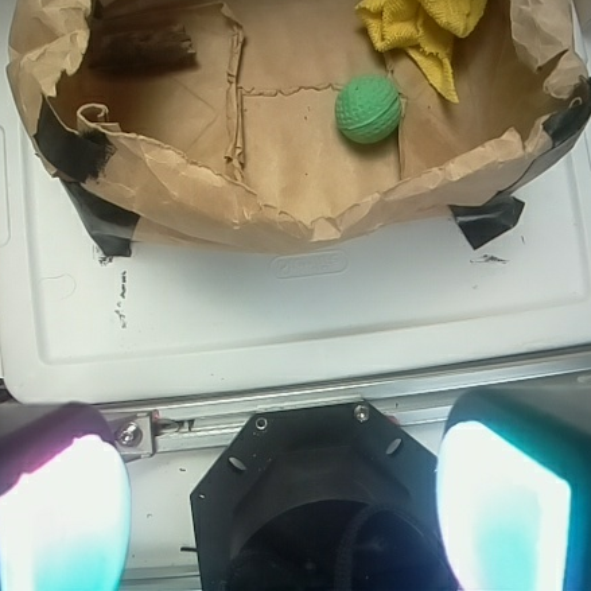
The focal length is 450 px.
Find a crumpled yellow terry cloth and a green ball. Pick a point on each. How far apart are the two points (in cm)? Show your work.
Crumpled yellow terry cloth: pixel (428, 4), depth ≈ 25.1 cm
Green ball: pixel (370, 108), depth ≈ 25.4 cm
Gap in the image plane ≈ 7.2 cm
Depth gap = 25.4 − 25.1 = 0.3 cm
Total distance = √(gap in the image plane² + depth gap²) = √(7.2² + 0.3²) = 7.2 cm
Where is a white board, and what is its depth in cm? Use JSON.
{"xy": [329, 310], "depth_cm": 28.4}
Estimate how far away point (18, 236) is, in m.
0.29
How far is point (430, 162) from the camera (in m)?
0.28
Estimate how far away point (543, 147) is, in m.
0.17
